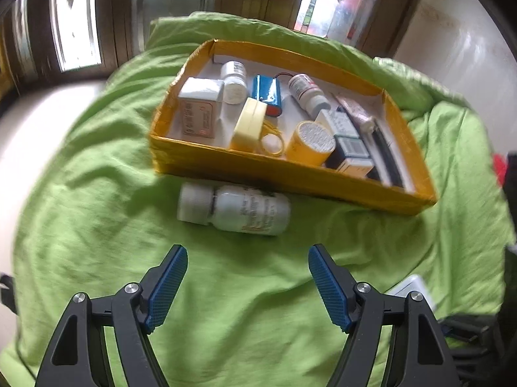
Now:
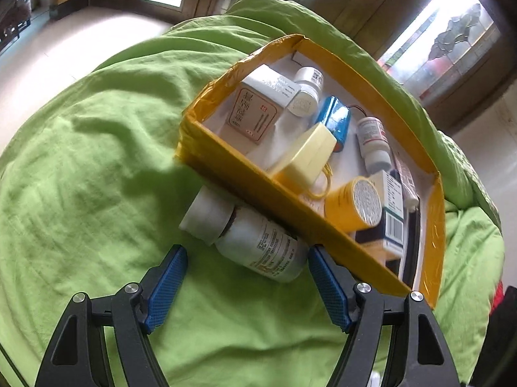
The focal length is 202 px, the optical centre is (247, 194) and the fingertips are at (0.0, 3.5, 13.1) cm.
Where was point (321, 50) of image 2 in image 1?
[234, 44]
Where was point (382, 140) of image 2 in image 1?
[312, 88]
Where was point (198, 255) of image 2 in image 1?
[203, 235]
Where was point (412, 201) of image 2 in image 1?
[367, 123]
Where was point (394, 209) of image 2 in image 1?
[346, 133]
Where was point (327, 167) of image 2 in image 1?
[273, 128]
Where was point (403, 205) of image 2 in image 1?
[356, 128]
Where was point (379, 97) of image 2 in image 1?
[300, 57]
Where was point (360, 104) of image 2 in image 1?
[285, 70]
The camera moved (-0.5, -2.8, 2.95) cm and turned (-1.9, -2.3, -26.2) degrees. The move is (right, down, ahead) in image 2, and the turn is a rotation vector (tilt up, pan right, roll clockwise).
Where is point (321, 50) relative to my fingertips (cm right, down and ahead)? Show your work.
In image 1: (234, 44)
Lens distortion: too large to triangulate
Estimated depth: about 19.7 cm
Right of the camera: about 9.5 cm
Down from the camera: about -18.5 cm
From the fingertips = (right, down, depth) - fingertips = (9.5, -18.5, 19.7) - (0.0, 3.5, 13.1) = (9.5, -22.0, 6.6) cm
Between the fingers? no
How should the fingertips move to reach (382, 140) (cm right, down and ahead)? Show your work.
In image 1: (312, 88)
Lens distortion: too large to triangulate
Estimated depth: about 17.1 cm
Right of the camera: about 14.0 cm
Down from the camera: about -5.6 cm
From the fingertips = (right, down, depth) - fingertips = (14.0, -5.6, 17.1) - (0.0, 3.5, 13.1) = (14.0, -9.1, 4.0) cm
Between the fingers? no
